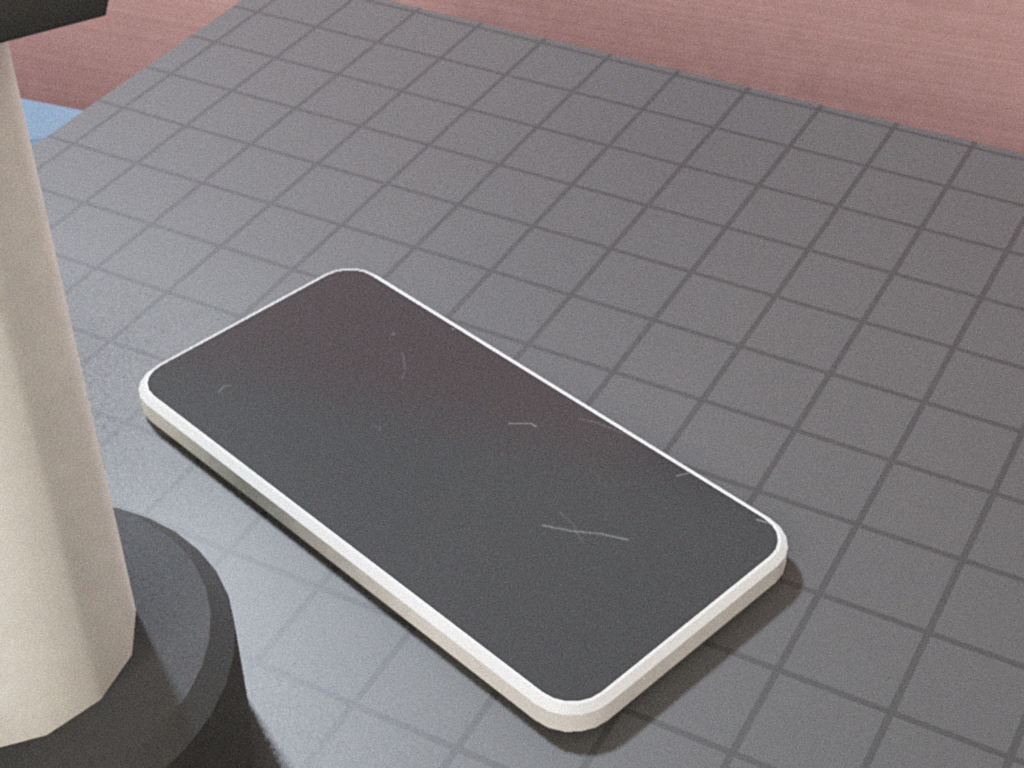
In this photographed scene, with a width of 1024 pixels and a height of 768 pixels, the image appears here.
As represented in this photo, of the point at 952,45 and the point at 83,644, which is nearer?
the point at 83,644

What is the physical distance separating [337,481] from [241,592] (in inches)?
1.31

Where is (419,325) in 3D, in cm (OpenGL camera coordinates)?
(-2.3, 1.5, -42.4)

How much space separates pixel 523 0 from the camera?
738 millimetres

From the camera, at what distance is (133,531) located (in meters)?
0.330

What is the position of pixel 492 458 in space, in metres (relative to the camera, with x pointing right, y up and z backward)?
(-0.004, -0.017, -0.385)

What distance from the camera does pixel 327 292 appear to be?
435mm

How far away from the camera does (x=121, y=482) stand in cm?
39.3

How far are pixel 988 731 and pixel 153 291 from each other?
241mm

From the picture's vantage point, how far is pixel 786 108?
520 millimetres

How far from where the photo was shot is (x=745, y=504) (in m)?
0.372

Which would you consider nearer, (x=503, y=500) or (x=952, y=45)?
(x=503, y=500)

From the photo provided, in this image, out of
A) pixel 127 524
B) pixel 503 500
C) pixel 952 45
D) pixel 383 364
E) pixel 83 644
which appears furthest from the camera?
pixel 952 45

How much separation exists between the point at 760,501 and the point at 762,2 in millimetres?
366

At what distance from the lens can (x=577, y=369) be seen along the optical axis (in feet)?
1.386

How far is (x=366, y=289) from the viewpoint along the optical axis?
0.436 metres

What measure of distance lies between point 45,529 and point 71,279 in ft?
0.651

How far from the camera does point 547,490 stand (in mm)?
376

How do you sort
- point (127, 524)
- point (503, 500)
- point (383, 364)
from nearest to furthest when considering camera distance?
point (127, 524)
point (503, 500)
point (383, 364)

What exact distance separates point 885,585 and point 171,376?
17.5cm

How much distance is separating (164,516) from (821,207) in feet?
0.677

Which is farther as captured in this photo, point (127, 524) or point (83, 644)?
point (127, 524)

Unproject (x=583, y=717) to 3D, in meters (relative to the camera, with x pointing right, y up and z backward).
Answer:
(0.014, -0.065, -0.330)
